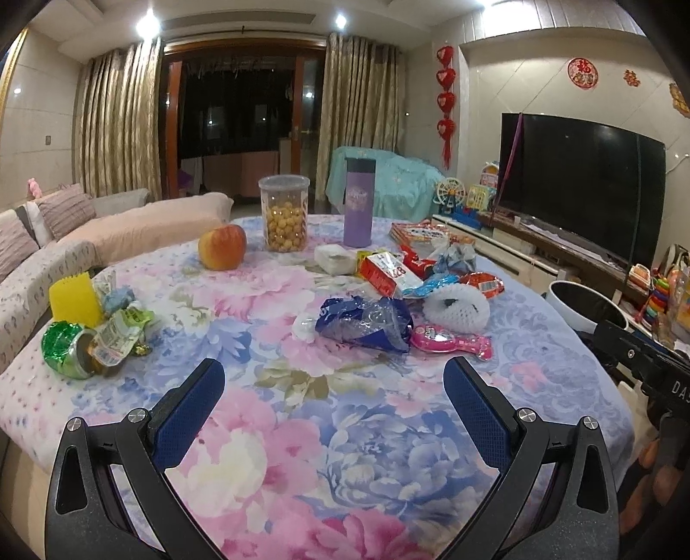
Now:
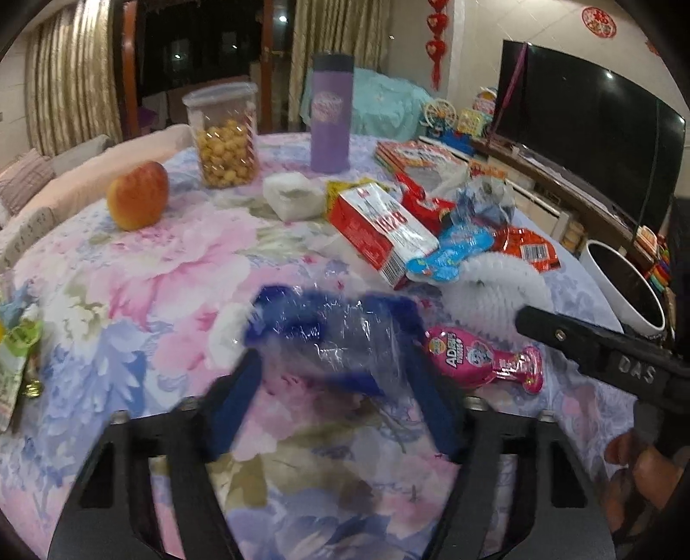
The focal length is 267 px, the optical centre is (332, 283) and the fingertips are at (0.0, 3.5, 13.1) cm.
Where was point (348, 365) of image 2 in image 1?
[373, 329]
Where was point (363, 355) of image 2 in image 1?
[380, 324]
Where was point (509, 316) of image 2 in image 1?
[464, 317]
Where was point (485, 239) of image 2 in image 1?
[452, 279]
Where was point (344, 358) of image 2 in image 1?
[371, 326]
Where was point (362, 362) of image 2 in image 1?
[380, 327]
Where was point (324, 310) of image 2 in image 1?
[361, 306]
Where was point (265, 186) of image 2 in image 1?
[316, 252]
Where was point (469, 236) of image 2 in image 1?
[442, 277]
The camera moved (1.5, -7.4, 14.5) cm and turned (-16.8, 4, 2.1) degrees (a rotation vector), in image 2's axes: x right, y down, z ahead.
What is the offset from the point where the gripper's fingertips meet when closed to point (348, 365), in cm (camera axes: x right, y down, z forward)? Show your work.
In image 1: (373, 329)
Lens distortion: small
Without the rotation = (373, 329) rotated by (16.8, -4, -2.1) degrees = (354, 249)
Parallax in y = 249 - 365 = -116 px
Pixels from centre = 249 - 283 = -34 px
Depth = (focal length × move down - pixels from centre × move ahead) / parallax = (267 × (-7.4) - (-34) × 14.5) / (-116) = (-1975.8 - (-493)) / (-116) = -1482.8 / (-116) = 12.8 cm
Right of the camera ≈ 0.8 cm
Down from the camera ≈ 4.1 cm
Offset = (right, down, depth) - fingertips = (0.8, 4.1, 12.8) - (0.0, 3.5, 13.1) = (0.8, 0.6, -0.3) cm
Is that point where the fingertips would close? yes
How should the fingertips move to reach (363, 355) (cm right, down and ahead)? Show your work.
In image 1: (380, 324)
Lens distortion: small
Without the rotation = (380, 324) rotated by (16.8, -4, -2.1) degrees = (361, 244)
Parallax in y = 244 - 355 = -111 px
Pixels from centre = 244 - 283 = -39 px
Depth = (focal length × move down - pixels from centre × move ahead) / parallax = (267 × (-7.4) - (-39) × 14.5) / (-111) = (-1975.8 - (-565.5)) / (-111) = -1410.3 / (-111) = 12.7 cm
Right of the camera ≈ 1.5 cm
Down from the camera ≈ 3.6 cm
Offset = (right, down, depth) - fingertips = (1.5, 3.6, 12.7) - (0.0, 3.5, 13.1) = (1.5, 0.1, -0.4) cm
Is that point where the fingertips would close? yes
